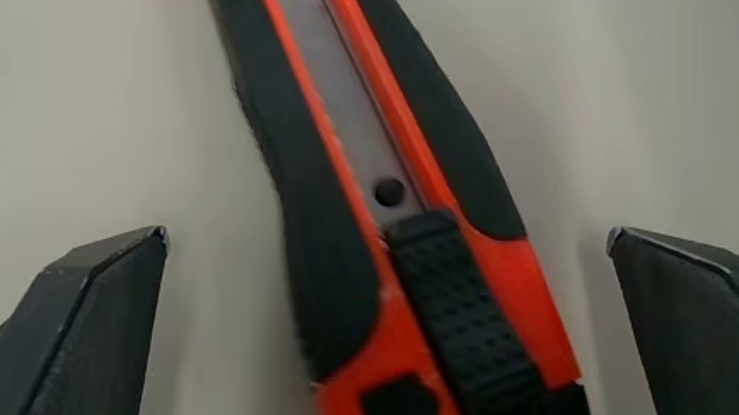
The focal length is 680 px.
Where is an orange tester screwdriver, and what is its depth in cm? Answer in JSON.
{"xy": [434, 340], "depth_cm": 9.4}
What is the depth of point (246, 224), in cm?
11.4
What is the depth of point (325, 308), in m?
0.096
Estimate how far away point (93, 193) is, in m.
0.113
